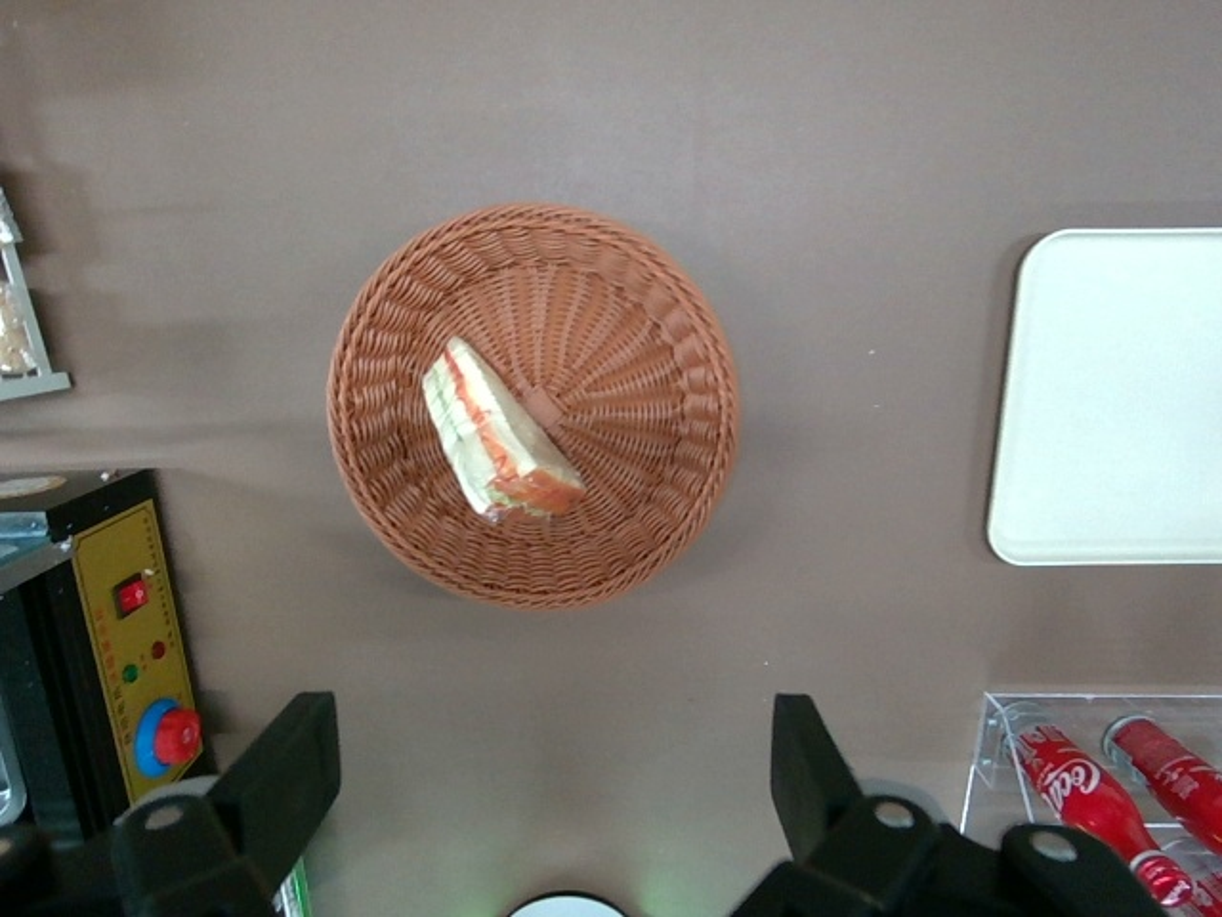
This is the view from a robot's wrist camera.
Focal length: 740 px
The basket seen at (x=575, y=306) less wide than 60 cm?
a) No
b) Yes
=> b
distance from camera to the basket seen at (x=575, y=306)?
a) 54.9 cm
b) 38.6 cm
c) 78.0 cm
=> a
